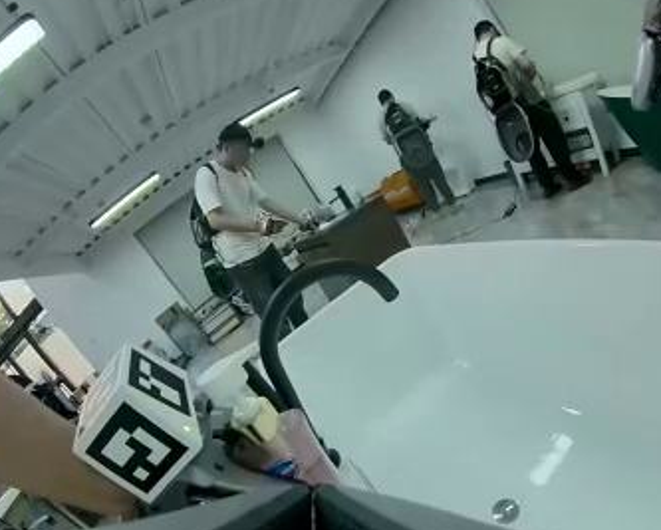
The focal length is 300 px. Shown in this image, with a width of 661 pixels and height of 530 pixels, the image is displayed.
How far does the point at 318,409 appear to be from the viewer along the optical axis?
989 mm

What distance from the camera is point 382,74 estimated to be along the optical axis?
4.327 meters

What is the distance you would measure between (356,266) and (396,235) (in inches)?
62.96

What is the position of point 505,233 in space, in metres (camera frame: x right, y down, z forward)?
(1.389, -0.303, 2.280)

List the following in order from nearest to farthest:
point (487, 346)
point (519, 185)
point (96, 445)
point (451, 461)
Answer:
point (96, 445), point (451, 461), point (487, 346), point (519, 185)

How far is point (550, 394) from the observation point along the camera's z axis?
0.694 metres

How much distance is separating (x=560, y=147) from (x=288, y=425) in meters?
3.090

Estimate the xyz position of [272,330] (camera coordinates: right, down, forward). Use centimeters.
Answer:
(-7.1, 7.8, 35.6)

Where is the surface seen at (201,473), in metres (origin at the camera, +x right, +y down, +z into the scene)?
(-0.092, 0.142, 0.166)

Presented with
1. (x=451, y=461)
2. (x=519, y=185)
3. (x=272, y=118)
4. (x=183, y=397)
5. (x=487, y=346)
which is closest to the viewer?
(x=183, y=397)

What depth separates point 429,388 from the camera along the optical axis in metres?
1.043

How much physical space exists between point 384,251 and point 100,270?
15.398ft

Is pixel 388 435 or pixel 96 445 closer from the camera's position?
pixel 96 445

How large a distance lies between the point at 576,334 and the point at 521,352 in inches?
8.25

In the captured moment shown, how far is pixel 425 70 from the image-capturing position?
371.1 centimetres

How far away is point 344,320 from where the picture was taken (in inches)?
42.44

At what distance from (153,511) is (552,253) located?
2.741ft

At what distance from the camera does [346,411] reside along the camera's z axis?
1008mm

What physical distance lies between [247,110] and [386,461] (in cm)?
506.2

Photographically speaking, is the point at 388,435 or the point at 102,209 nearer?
the point at 388,435

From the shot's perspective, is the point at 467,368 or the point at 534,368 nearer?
the point at 534,368

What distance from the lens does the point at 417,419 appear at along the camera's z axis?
94.8 centimetres

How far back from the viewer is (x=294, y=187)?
17.281 feet
